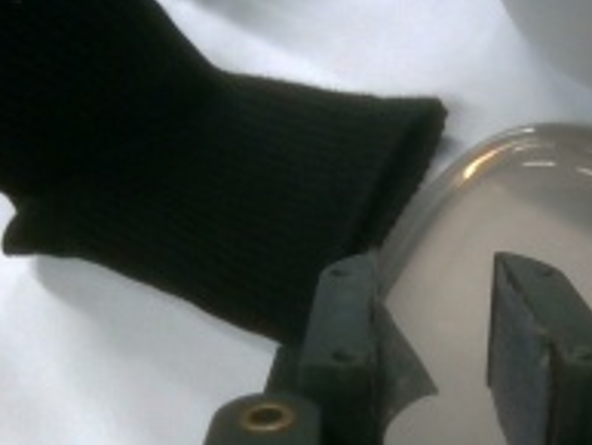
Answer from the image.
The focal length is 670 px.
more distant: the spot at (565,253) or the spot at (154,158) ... the spot at (154,158)
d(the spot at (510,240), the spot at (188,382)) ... 9.6 cm
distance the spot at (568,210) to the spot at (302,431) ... 10.6 cm
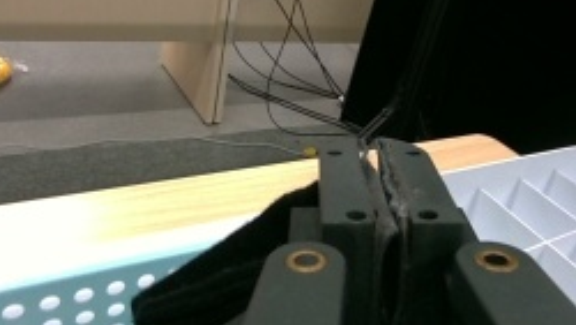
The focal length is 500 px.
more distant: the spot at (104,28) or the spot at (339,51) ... the spot at (339,51)
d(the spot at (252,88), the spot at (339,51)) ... 40.4 cm
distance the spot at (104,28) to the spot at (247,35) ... 44.8 cm
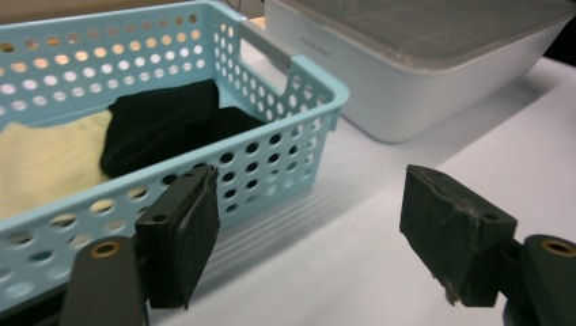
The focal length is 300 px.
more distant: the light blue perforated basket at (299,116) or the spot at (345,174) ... the spot at (345,174)
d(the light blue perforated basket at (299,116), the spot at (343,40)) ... 12.7 cm
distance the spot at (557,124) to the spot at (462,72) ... 15.3 cm
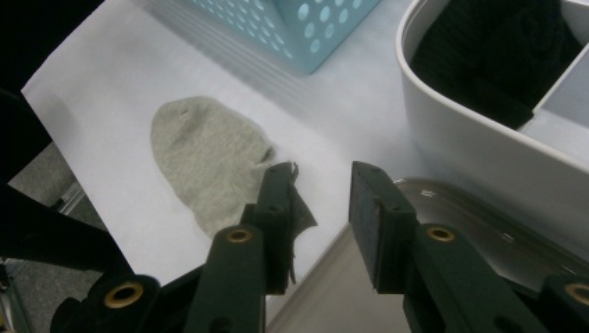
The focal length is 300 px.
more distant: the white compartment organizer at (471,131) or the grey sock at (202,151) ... the grey sock
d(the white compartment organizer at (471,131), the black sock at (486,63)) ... 4.2 cm
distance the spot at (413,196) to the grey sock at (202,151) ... 15.8 cm
